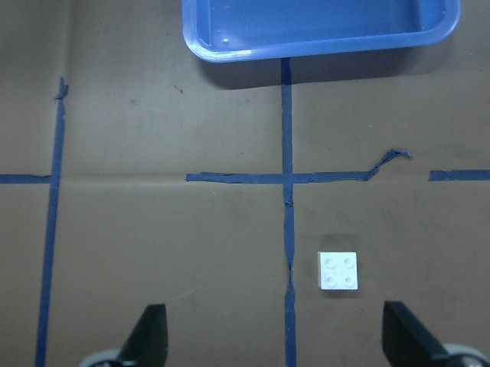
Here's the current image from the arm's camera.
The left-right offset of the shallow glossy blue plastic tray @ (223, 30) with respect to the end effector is 1.5 inches left.
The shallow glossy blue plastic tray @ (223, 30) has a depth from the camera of 15.0 inches.
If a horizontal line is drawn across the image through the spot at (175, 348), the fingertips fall above it.
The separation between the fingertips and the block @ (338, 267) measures 6.8 inches.
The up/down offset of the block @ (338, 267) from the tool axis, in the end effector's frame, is 1.3 inches down.
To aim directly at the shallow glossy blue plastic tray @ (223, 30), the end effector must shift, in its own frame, up.
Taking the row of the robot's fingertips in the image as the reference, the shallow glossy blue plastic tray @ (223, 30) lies above it.
